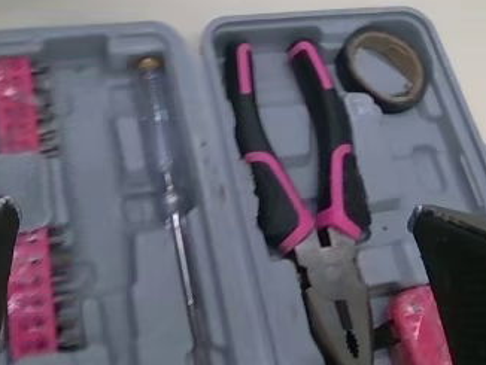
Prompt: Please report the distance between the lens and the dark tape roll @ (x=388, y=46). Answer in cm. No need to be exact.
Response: 29 centimeters

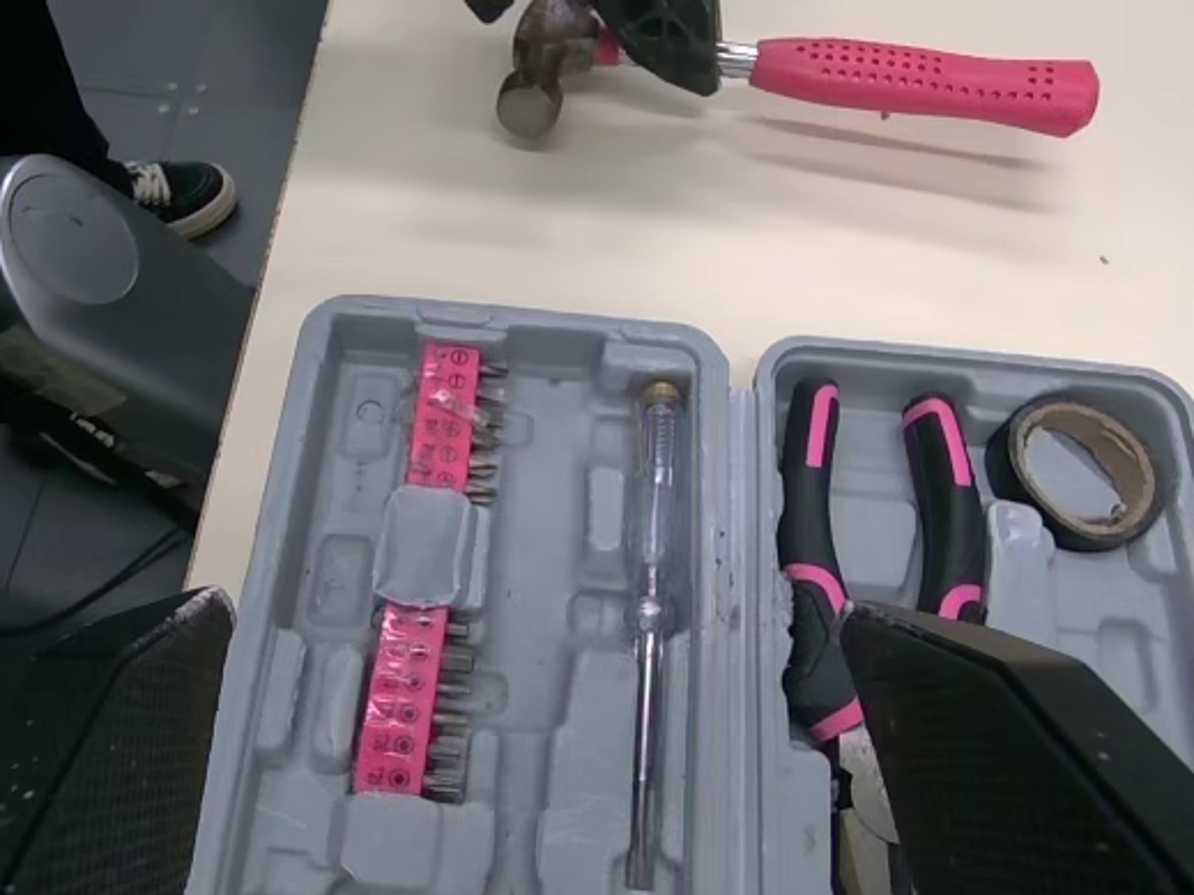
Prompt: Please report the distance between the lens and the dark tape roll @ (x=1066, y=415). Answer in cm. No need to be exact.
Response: 25 centimeters

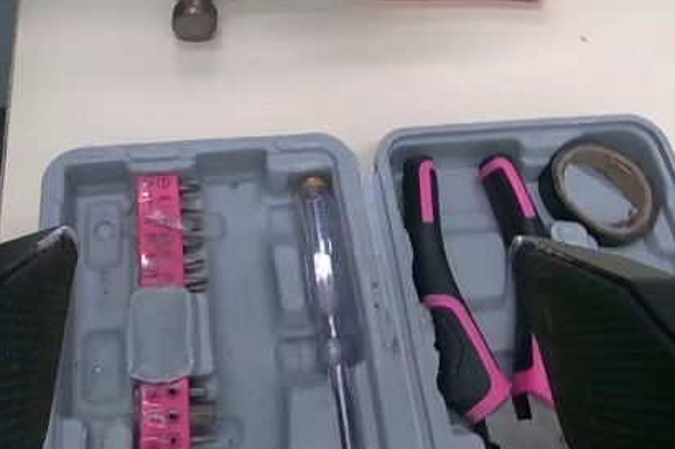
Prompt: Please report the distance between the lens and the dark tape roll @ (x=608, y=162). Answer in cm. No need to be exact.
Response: 26 centimeters

